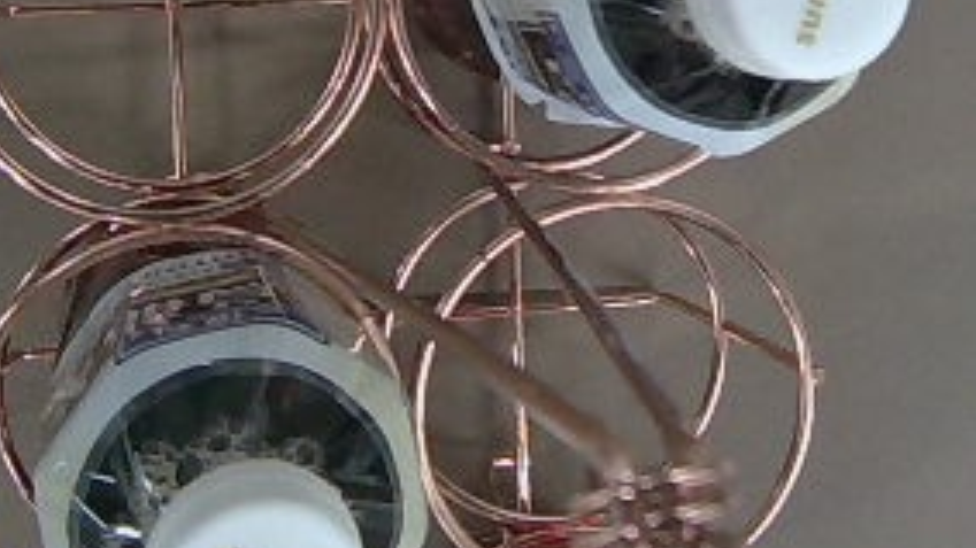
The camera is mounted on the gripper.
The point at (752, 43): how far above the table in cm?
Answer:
20.3
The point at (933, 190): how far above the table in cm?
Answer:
0.0
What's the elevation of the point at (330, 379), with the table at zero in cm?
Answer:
17.5
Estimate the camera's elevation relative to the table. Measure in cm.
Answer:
44.0
